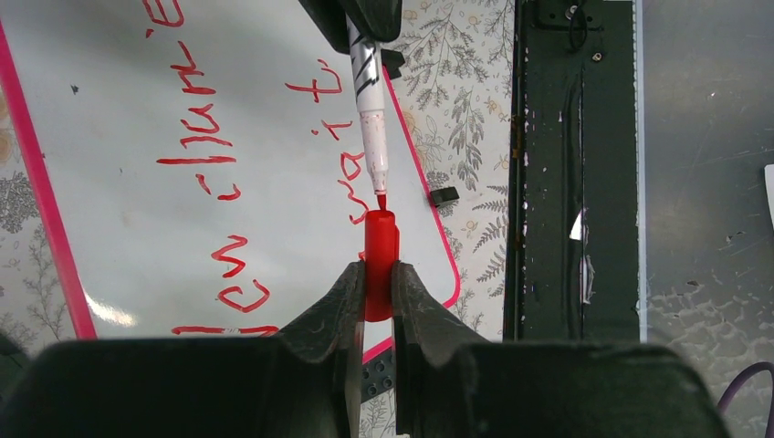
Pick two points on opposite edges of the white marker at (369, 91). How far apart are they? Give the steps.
Real size ≈ 5.3 cm
Edges: (363, 36), (381, 194)
Apparent size = sqrt((381 - 363)^2 + (194 - 36)^2) = 159 px
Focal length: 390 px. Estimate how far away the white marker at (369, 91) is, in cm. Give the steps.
Depth = focal length * real size / apparent size = 390 * 5.3 / 159 = 13.0 cm
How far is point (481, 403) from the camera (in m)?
0.032
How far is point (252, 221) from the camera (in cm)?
23.4
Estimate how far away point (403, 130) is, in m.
0.373
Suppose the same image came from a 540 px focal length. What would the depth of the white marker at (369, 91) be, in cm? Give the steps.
Depth = focal length * real size / apparent size = 540 * 5.3 / 159 = 18.0 cm
